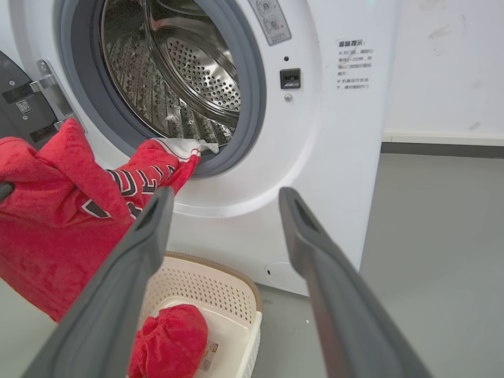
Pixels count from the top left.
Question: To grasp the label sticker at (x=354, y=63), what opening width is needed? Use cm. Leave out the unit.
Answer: 3.1

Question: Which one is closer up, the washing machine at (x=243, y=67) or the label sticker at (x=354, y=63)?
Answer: label sticker

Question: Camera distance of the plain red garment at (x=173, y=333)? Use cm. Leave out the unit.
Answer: 49.2

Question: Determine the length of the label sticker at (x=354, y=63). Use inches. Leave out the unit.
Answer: 1.9

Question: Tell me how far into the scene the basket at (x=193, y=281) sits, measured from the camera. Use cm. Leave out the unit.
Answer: 58.3

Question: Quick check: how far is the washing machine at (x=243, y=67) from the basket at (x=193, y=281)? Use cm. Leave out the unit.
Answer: 45.5

